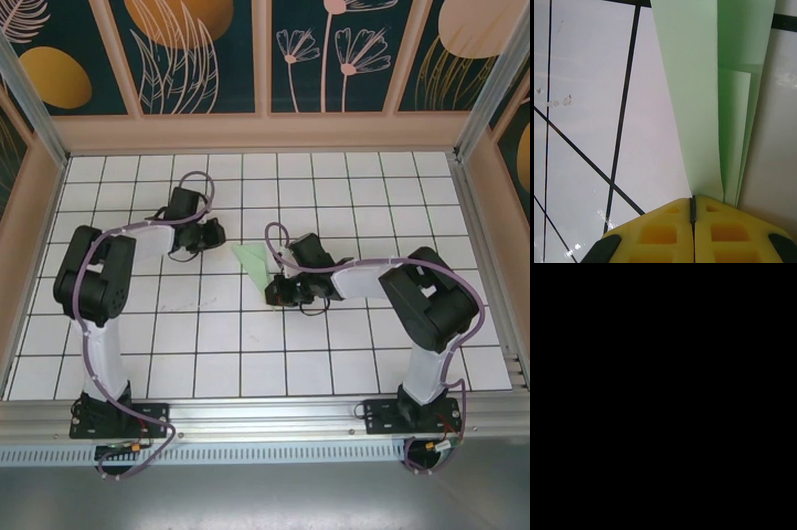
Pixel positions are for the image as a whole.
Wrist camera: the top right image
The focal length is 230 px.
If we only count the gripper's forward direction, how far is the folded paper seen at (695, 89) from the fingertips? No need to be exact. About 0.01 metres.
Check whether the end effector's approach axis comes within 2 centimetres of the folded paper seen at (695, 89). No.
